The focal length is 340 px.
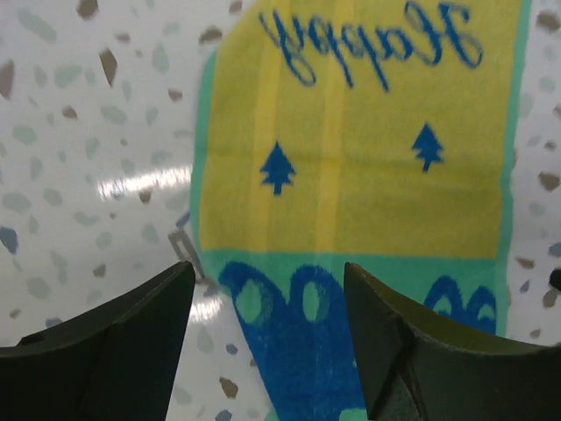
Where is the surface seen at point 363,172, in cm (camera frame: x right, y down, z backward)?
(6.0, -3.2, -26.4)

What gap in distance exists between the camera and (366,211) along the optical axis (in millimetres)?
265

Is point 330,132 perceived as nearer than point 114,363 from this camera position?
No

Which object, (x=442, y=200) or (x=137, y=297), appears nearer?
(x=137, y=297)

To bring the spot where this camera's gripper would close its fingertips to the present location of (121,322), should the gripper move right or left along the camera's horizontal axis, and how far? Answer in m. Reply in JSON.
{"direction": "left", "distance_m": 0.032}

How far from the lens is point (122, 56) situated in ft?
0.825

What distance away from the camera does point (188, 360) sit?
0.263 metres

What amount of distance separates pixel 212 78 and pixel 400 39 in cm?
14.8

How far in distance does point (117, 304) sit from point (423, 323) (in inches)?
3.23

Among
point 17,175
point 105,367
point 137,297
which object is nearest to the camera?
point 105,367

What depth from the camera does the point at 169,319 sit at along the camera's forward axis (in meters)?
0.117

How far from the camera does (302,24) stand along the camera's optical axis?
258 mm

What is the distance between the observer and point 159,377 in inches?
4.24

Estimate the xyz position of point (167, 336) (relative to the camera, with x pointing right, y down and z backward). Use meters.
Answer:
(-0.040, 0.042, -0.115)

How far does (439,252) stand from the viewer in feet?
0.886

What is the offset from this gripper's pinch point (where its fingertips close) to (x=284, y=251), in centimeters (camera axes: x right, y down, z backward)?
(0.7, 0.5, -11.3)

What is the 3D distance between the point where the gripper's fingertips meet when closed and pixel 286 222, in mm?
115

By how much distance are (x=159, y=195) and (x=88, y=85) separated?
9.6 cm

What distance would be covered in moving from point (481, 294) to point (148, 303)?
0.267 meters

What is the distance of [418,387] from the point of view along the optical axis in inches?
2.73

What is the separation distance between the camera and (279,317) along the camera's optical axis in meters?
0.253

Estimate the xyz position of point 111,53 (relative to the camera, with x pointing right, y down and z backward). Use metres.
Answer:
(-0.129, -0.118, -0.251)

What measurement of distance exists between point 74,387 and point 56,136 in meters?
0.245

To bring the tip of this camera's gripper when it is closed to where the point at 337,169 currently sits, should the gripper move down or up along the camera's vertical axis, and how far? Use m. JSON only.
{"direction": "up", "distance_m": 0.058}

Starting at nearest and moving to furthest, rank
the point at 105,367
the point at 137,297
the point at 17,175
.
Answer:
1. the point at 105,367
2. the point at 137,297
3. the point at 17,175

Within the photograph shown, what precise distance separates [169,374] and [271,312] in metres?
0.139
